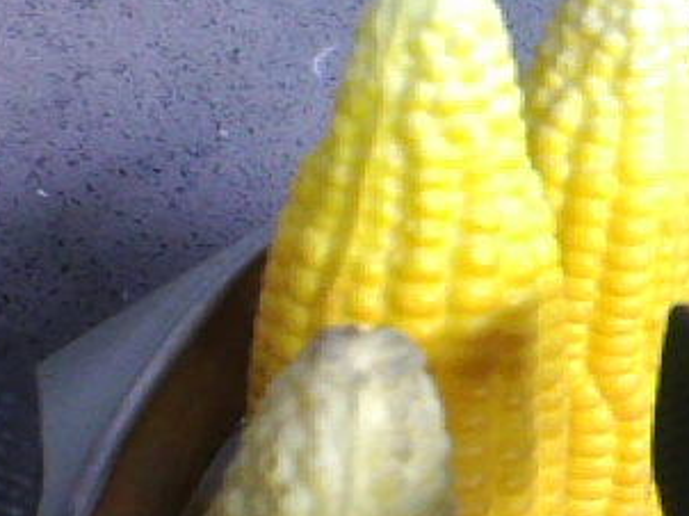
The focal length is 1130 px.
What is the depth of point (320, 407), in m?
0.104
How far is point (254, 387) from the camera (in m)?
0.151
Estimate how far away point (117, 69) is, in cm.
35.3
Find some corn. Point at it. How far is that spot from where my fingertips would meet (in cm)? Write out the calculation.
Where the fingertips would meet: pixel (349, 389), depth: about 12.0 cm
Corn: pixel (414, 229), depth: about 13.7 cm
Ahead = object depth - fingertip depth = 13.7 - 12.0 = 1.7 cm
Right of the fingertips: about 0.8 cm
Down from the fingertips: about -1.5 cm
Total distance = sqrt(ahead^2 + right^2 + down^2) = sqrt(1.7^2 + 0.8^2 + (-1.5)^2) = 2.4 cm
